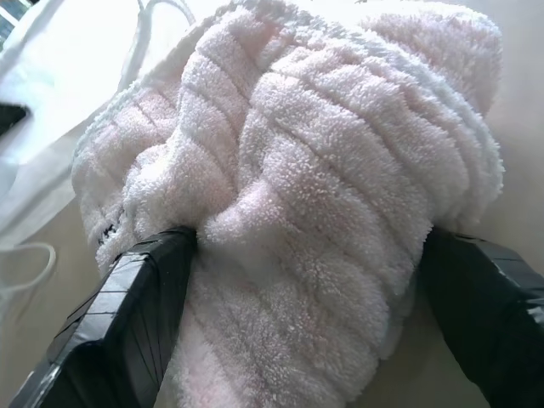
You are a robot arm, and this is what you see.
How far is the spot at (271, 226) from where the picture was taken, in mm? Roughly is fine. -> About 77 mm.
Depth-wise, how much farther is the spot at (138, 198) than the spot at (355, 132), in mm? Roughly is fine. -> About 28 mm.
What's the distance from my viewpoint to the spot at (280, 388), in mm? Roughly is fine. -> About 75 mm.
